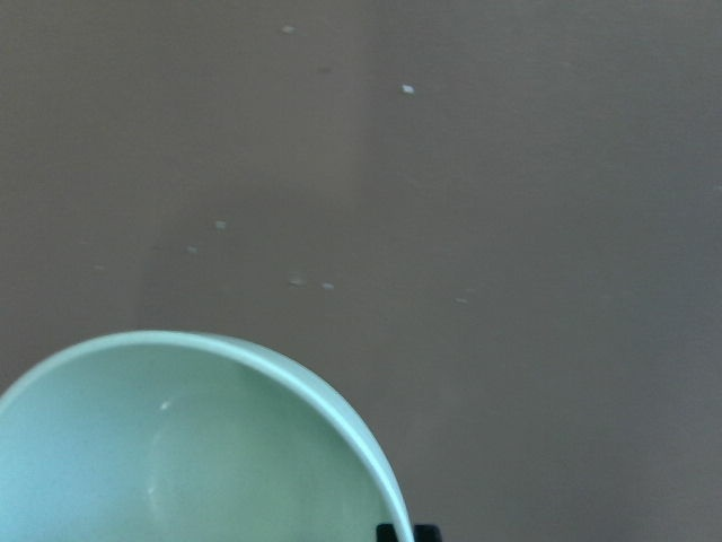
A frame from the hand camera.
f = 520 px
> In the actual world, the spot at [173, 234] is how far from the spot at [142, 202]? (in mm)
The spot at [173, 234] and the spot at [142, 202] sit about 25 millimeters from each other.
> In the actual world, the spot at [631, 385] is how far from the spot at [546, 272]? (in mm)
The spot at [631, 385] and the spot at [546, 272] sit about 55 millimeters from each other.
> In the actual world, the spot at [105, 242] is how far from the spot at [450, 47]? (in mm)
The spot at [105, 242] and the spot at [450, 47] sit about 200 millimeters from each other.
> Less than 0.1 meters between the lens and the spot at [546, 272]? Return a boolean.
false
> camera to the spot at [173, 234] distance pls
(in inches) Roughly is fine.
The spot at [173, 234] appears at a camera distance of 10 inches.
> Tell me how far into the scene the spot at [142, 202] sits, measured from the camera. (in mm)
Looking through the camera, the spot at [142, 202] is about 271 millimeters away.
